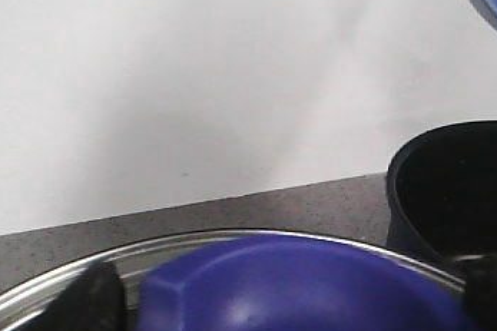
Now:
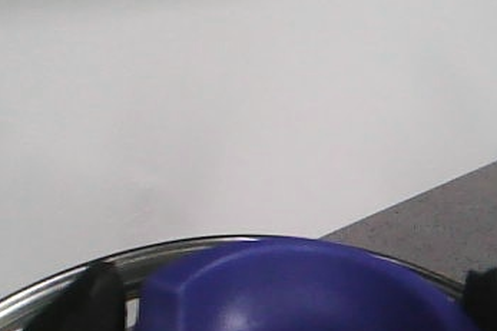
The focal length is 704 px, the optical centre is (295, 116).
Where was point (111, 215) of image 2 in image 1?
[392, 83]
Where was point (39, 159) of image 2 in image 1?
[354, 25]
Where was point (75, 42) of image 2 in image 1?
out of view
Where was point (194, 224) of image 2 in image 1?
[450, 107]
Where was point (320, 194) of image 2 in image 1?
out of view
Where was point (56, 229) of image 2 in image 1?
[354, 85]
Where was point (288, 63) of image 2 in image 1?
out of view
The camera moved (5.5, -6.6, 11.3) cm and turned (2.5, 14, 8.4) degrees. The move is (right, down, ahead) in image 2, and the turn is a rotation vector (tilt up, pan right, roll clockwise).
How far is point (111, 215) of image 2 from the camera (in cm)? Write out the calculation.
Match in image 1: (392, 83)
Lens distortion: small
Without the rotation = (392, 83) rotated by (-2.5, -14, -8.4) degrees = (216, 113)
Disparity in x = 216 - 111 = 105 px
Pixels from centre = 216 - 295 = -79 px
Depth = (focal length * move right - pixels from centre * move ahead) / disparity = (704 * 5.5 - (-79) * 11.3) / 105 = (3872 - (-892.7)) / 105 = 4764.7 / 105 = 45.4 cm
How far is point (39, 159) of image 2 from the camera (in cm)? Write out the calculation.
Match in image 1: (354, 25)
Lens distortion: small
Without the rotation = (354, 25) rotated by (-2.5, -14, -8.4) degrees = (170, 60)
Disparity in x = 170 - 39 = 131 px
Pixels from centre = 170 - 295 = -125 px
Depth = (focal length * move right - pixels from centre * move ahead) / disparity = (704 * 5.5 - (-125) * 11.3) / 131 = (3872 - (-1412.5)) / 131 = 5284.5 / 131 = 40.3 cm
